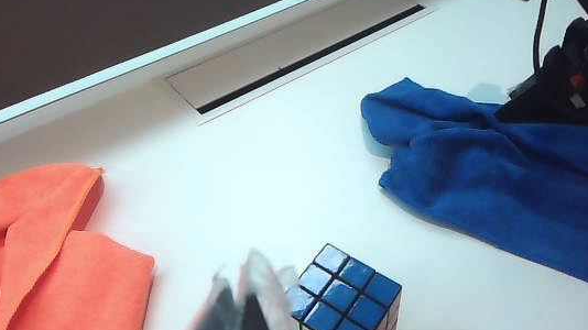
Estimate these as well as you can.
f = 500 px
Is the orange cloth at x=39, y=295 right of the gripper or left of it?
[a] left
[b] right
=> [a]
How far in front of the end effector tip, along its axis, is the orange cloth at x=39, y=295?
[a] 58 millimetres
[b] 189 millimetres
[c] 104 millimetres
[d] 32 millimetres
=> [b]
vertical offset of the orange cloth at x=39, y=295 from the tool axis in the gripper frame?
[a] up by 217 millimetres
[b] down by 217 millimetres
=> [b]
